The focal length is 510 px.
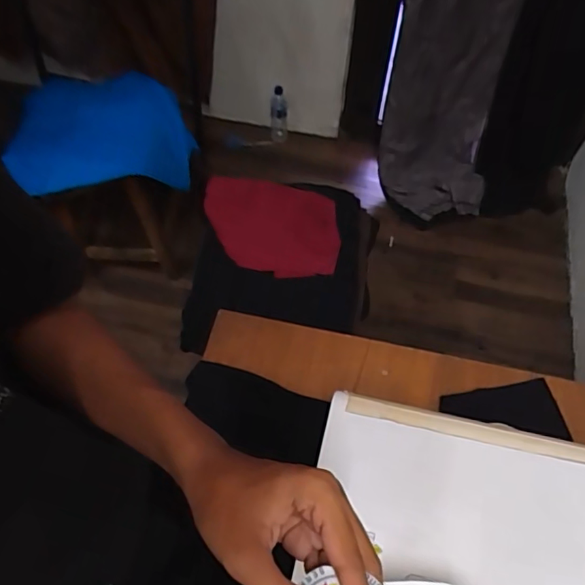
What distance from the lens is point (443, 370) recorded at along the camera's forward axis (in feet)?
2.495

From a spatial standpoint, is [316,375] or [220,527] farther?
[316,375]

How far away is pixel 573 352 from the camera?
1.659 meters

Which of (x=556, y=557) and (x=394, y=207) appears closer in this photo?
(x=556, y=557)

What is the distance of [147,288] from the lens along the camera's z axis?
6.109 feet

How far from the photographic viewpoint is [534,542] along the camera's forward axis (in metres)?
0.503

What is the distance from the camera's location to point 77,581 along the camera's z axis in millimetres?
380

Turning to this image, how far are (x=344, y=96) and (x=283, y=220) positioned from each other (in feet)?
3.599

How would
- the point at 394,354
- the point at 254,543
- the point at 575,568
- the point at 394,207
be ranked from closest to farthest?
the point at 254,543
the point at 575,568
the point at 394,354
the point at 394,207

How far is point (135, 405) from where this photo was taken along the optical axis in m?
0.362

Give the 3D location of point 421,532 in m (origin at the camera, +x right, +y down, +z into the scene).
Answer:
(0.133, 0.249, 0.512)

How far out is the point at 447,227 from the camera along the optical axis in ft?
6.426

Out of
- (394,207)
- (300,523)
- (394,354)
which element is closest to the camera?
(300,523)

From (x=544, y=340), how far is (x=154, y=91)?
1414 mm

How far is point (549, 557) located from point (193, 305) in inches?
43.09

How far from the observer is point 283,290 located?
4.453 feet

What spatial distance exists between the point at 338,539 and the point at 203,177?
1.352 m

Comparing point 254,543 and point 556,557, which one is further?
point 556,557

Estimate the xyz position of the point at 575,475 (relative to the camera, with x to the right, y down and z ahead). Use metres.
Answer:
(0.299, 0.195, 0.533)

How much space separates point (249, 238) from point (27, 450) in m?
0.753

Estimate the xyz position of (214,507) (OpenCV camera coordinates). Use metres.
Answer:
(-0.047, 0.129, 0.296)

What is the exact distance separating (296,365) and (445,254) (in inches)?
49.66

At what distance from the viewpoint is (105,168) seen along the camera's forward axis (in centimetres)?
150.7
